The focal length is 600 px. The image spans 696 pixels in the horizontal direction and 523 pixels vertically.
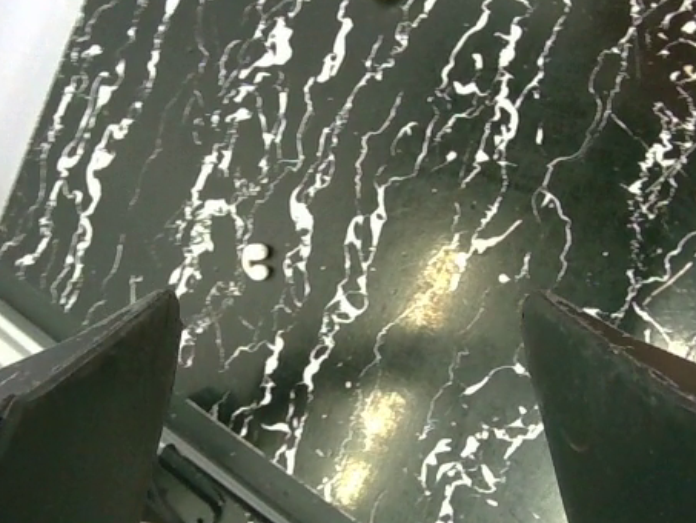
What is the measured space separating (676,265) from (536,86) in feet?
0.463

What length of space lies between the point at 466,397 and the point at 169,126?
13.08 inches

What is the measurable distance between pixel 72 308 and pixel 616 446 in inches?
21.37

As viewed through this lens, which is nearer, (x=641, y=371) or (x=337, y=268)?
(x=641, y=371)

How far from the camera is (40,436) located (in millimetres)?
87

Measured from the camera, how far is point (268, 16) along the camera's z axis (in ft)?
1.579

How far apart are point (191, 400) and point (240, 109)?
0.783 ft

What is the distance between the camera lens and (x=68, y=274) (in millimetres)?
558

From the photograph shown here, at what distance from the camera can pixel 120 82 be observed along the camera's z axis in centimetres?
54.6

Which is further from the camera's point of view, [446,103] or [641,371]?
[446,103]

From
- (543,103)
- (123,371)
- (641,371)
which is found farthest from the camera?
(543,103)

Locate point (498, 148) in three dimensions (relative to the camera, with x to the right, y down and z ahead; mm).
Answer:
(101, -76, 398)

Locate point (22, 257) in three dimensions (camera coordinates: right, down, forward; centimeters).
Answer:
(-31.7, -0.4, 58.6)

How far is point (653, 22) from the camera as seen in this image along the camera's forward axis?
36.1 centimetres

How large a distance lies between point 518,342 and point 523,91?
16.4 cm

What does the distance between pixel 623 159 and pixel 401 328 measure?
0.591 ft

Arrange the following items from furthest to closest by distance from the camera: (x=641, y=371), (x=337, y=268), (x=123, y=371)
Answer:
1. (x=337, y=268)
2. (x=123, y=371)
3. (x=641, y=371)

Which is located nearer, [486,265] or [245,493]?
[486,265]

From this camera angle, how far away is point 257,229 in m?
0.474

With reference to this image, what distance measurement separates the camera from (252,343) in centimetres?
47.0

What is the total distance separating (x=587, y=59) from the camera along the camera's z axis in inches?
14.80

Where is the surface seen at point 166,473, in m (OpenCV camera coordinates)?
(-0.143, 0.166, 0.485)

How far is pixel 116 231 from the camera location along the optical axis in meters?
0.536
